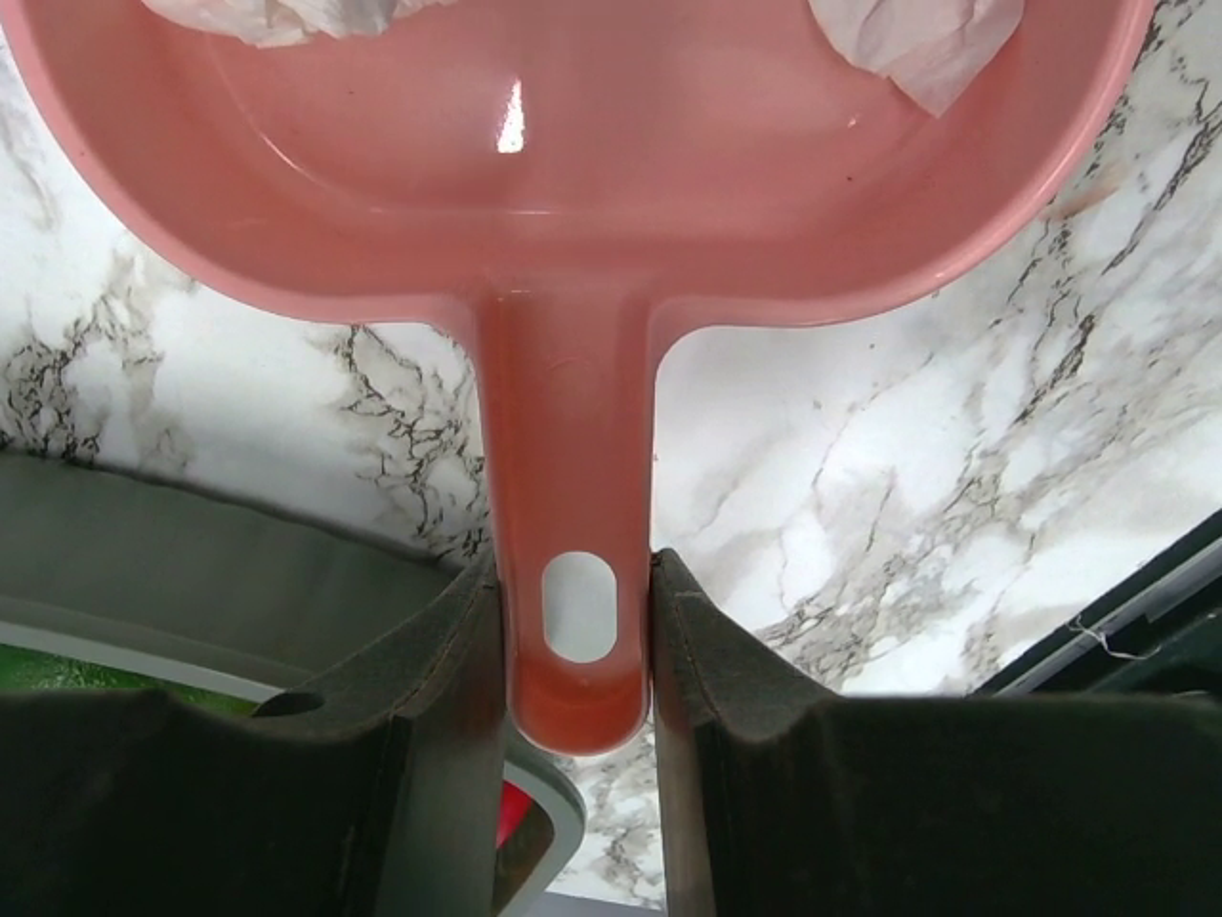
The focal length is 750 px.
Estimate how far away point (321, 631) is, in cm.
18.5
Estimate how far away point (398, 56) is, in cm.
11.9
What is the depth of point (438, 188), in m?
0.127
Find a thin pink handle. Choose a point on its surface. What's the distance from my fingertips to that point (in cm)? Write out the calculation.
Where the fingertips would meet: at (584, 562), depth ≈ 14.9 cm
Thin pink handle: at (566, 367), depth ≈ 11.2 cm
Forward = object depth - fingertip depth = 11.2 - 14.9 = -3.7 cm
Right of the fingertips ≈ -0.1 cm
Down from the fingertips ≈ -3.4 cm
Straight-line distance = √(forward² + right² + down²) = √((-3.7)² + (-0.1)² + (-3.4)²) = 5.0 cm
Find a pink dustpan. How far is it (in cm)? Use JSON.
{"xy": [562, 182], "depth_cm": 12.7}
